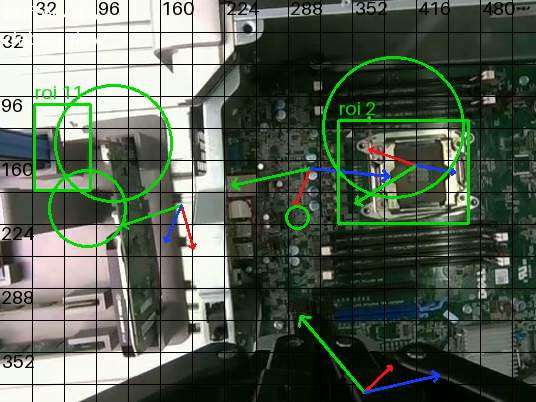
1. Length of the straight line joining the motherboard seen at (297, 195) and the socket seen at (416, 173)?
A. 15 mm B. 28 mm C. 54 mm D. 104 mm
D. 104 mm
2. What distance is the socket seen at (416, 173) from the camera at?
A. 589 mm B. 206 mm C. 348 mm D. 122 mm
C. 348 mm
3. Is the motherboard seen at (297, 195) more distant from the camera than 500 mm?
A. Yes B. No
B. No
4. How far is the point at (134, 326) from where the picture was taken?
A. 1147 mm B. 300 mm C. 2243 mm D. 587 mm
B. 300 mm
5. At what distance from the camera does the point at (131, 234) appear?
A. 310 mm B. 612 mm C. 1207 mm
A. 310 mm
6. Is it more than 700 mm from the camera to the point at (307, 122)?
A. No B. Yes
A. No
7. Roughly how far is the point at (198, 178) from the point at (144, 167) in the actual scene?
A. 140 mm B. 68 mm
A. 140 mm
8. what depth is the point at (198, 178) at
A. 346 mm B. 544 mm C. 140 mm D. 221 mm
D. 221 mm
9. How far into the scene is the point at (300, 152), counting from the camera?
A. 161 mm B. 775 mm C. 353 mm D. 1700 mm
C. 353 mm
